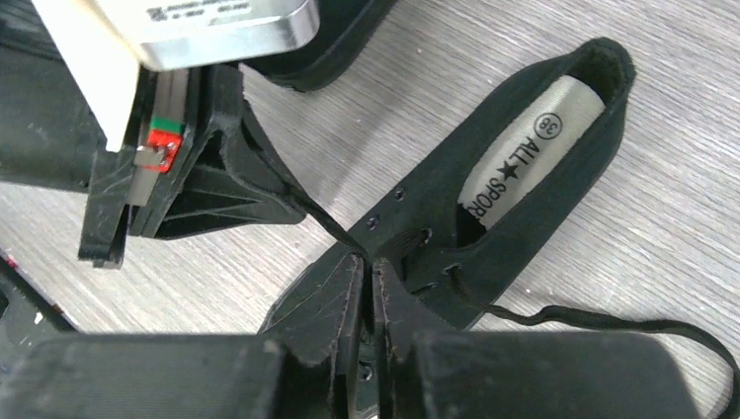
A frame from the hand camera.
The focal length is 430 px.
Query: What's the depth to point (313, 105)?
(A) 26.7 centimetres
(B) 12.5 centimetres
Result: A
Query: What's the depth of point (499, 42) in this frame?
(A) 37.5 centimetres
(B) 23.3 centimetres
Result: B
Query: What is the Euclidean distance between point (65, 41) and point (733, 69)?
(A) 26.5 centimetres
(B) 12.1 centimetres
Result: A
Query: How far into the scene is point (225, 260), counting from the camera?
(A) 28.9 centimetres
(B) 14.2 centimetres
Result: A
Query: In this picture, how far from the camera is point (730, 410)?
(A) 19.6 centimetres
(B) 34.3 centimetres
Result: A
